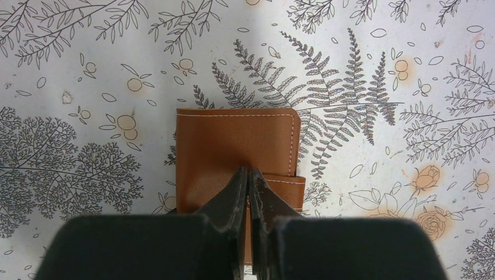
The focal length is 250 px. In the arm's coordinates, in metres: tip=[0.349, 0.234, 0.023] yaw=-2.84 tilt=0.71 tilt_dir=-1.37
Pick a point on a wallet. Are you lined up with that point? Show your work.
Wallet: pixel (227, 138)
Going straight down, the gripper lands at: (246, 165)
Gap right in the picture ≈ -0.012 m
Gap up in the picture ≈ 0.022 m
Picture right, in the arm's axes = (cos(yaw), sin(yaw)) = (cos(-2.84), sin(-2.84)) = (-0.955, -0.297)
Picture up, in the arm's axes = (-sin(yaw), cos(yaw)) = (0.297, -0.955)
Move = gap right · picture right + gap up · picture up = -0.012 · (-0.955, -0.297) + 0.022 · (0.297, -0.955) = (0.018, -0.017) m
New position = tip + move = (0.349, 0.234) + (0.018, -0.017) = (0.367, 0.217) m
Distance to move = √(0.018² + (-0.017)²) = 0.025 m
Lined up (within 0.02 m)? 0.025 ≥ 0.02, so no
